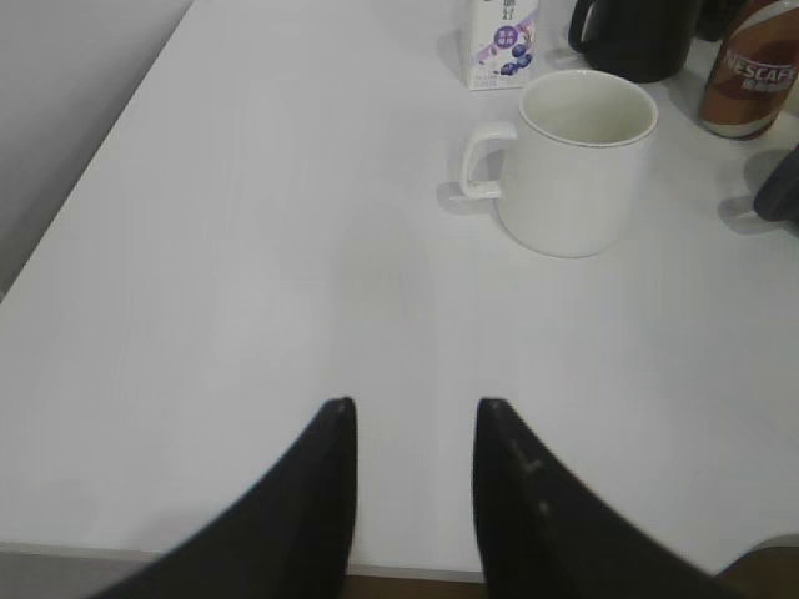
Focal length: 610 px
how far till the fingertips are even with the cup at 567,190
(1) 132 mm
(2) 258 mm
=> (2) 258 mm
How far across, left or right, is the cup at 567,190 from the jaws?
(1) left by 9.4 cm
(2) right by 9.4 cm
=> (2) right by 9.4 cm
